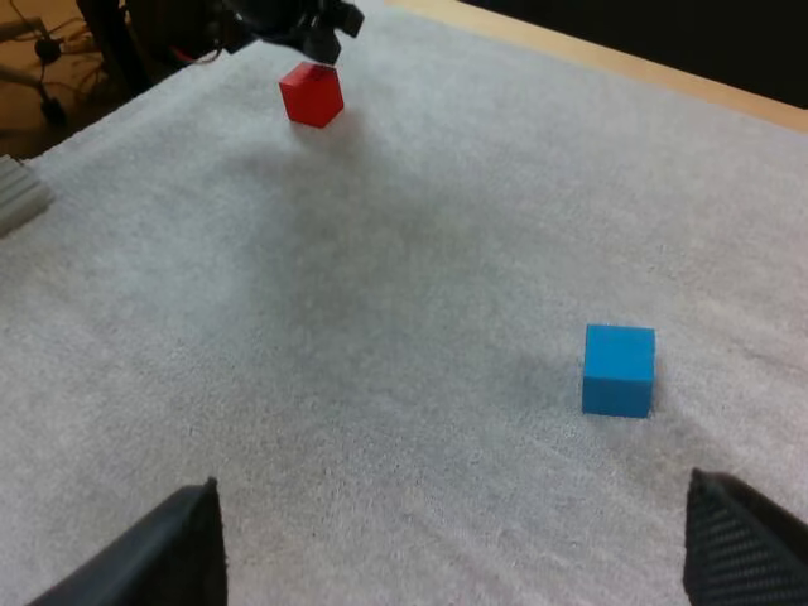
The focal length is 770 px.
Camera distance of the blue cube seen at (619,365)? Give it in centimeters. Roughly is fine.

45 centimeters

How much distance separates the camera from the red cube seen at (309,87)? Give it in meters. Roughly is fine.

0.68 meters

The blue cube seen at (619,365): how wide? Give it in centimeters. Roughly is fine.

4 centimeters

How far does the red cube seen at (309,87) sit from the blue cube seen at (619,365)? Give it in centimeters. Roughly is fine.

39 centimeters

